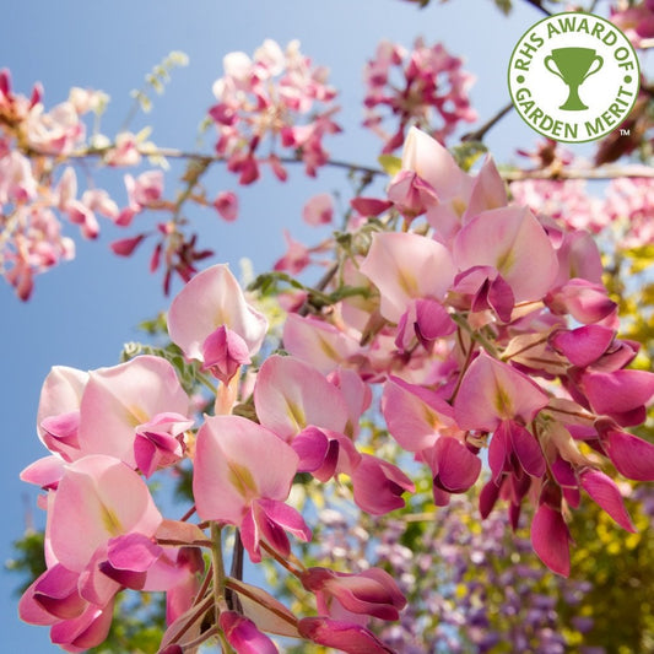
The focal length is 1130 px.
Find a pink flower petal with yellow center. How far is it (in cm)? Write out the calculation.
Location: (97, 509)
Endpoints: (52, 549), (138, 475)
Apparent span = sqrt((138 - 52)**2 + (549 - 475)**2) = 113 px
Real span ~ 2.0 cm
Depth = focal length * real span / apparent span = 1130 * 2.0 / 113 = 20.0 cm
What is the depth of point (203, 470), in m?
0.201
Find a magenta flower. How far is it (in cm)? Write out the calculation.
Location: (247, 482)
Endpoints: (209, 416), (285, 555)
Apparent span = sqrt((285 - 209)**2 + (555 - 416)**2) = 158 px
Real span ~ 2.8 cm
Depth = focal length * real span / apparent span = 1130 * 2.8 / 158 = 20.0 cm
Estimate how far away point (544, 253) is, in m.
0.241
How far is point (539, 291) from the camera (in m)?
0.247
